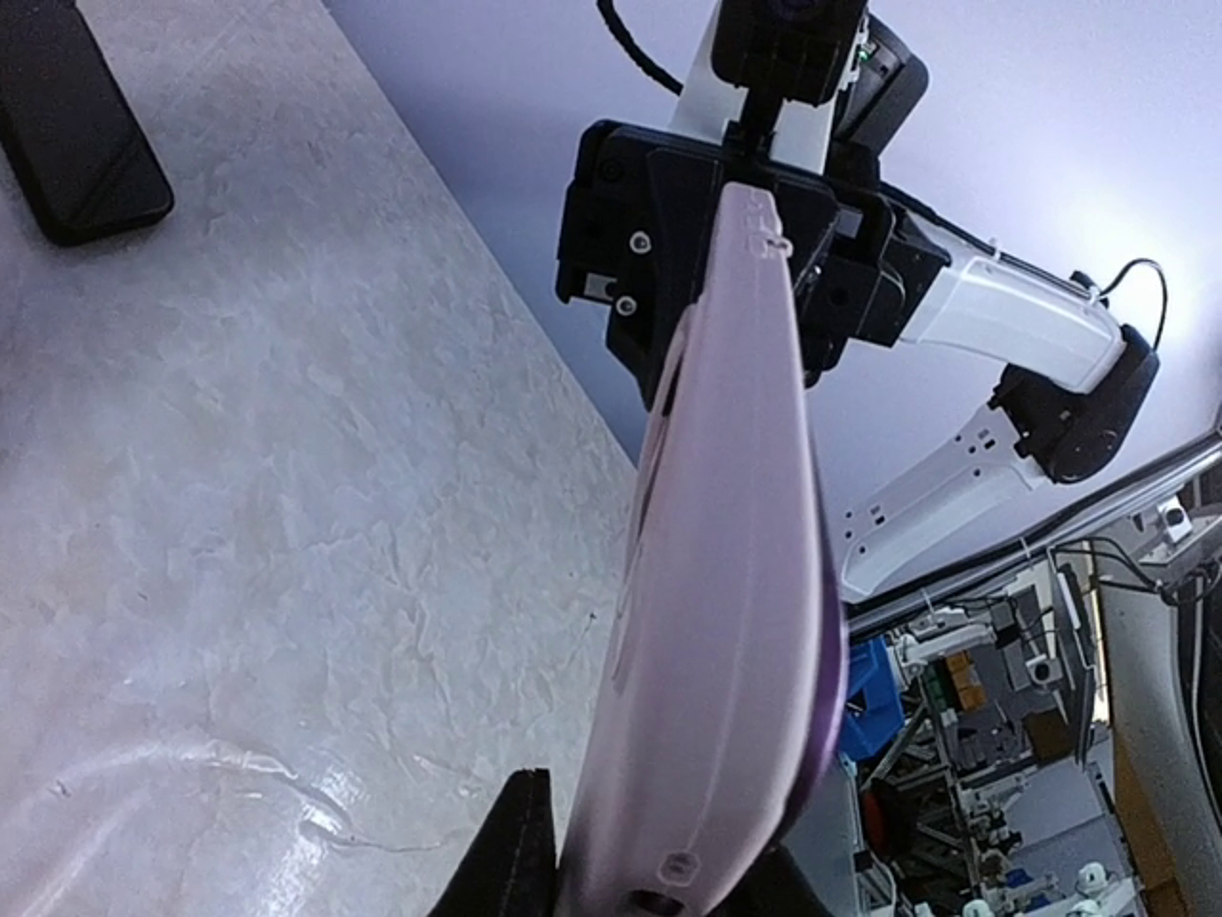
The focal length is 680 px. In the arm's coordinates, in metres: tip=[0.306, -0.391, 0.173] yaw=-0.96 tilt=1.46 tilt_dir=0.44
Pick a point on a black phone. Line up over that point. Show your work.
Black phone: pixel (86, 167)
Spot straight below the gripper: (168, 864)
Offset right in the image ≈ -0.184 m
Offset up in the image ≈ 0.198 m
Image right, in the arm's axes = (cos(yaw), sin(yaw)) = (cos(-0.96), sin(-0.96)) = (0.574, -0.819)
Image up, in the arm's axes = (-sin(yaw), cos(yaw)) = (0.819, 0.574)
Move = offset right × image right + offset up × image up = -0.184 × (0.574, -0.819) + 0.198 × (0.819, 0.574) = (0.057, 0.264) m
New position = tip + move = (0.306, -0.391) + (0.057, 0.264) = (0.363, -0.127) m
Length of the move = √(0.057² + 0.264²) = 0.270 m
Lined up to begin with (within 0.02 m)? 0.270 ≥ 0.02, so no
